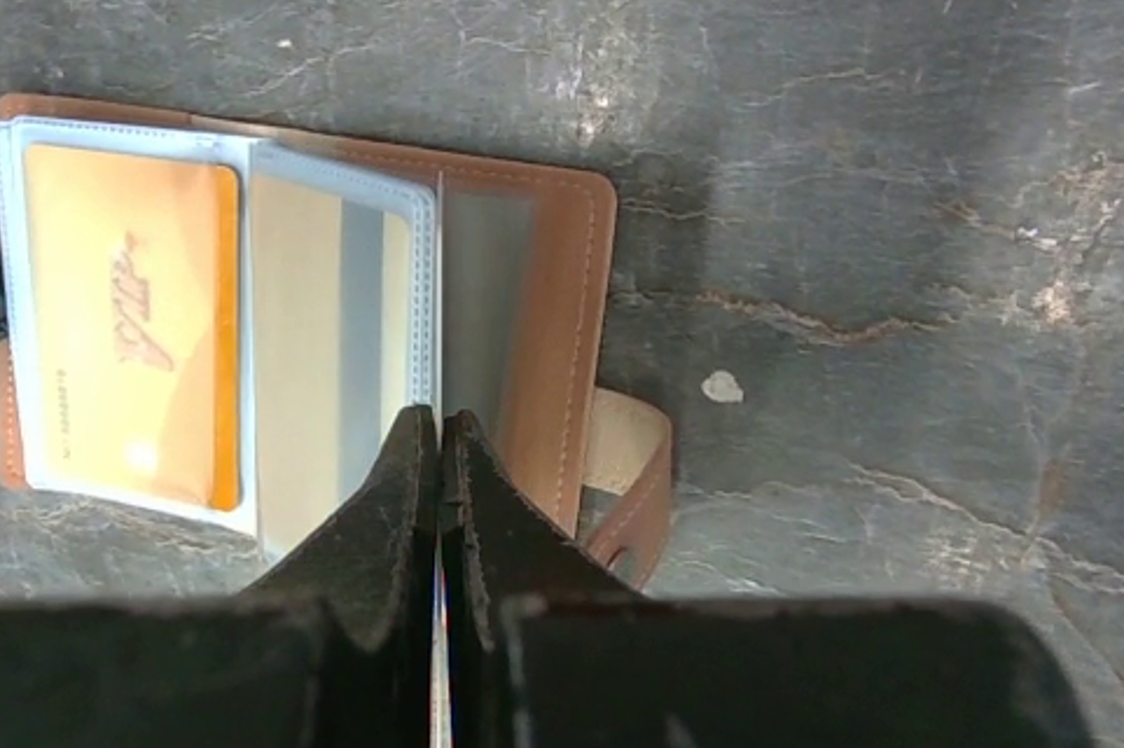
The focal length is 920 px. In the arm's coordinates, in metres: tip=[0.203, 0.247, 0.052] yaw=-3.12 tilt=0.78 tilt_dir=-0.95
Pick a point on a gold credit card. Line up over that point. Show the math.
Gold credit card: pixel (132, 232)
Where the gripper would land: (528, 369)
Error right in the image: about -0.094 m
Error up in the image: about 0.022 m
Image right, in the arm's axes = (cos(yaw), sin(yaw)) = (cos(-3.12), sin(-3.12)) = (-1.000, -0.022)
Image up, in the arm's axes = (-sin(yaw), cos(yaw)) = (0.022, -1.000)
Move = error right * image right + error up * image up = -0.094 * (-1.000, -0.022) + 0.022 * (0.022, -1.000) = (0.094, -0.020) m
Goal = tip + move = (0.203, 0.247) + (0.094, -0.020) = (0.297, 0.227) m
Distance to move = sqrt(0.094^2 + (-0.020)^2) = 0.096 m
Lined up before the move (within 0.02 m)? 0.096 >= 0.02, so no
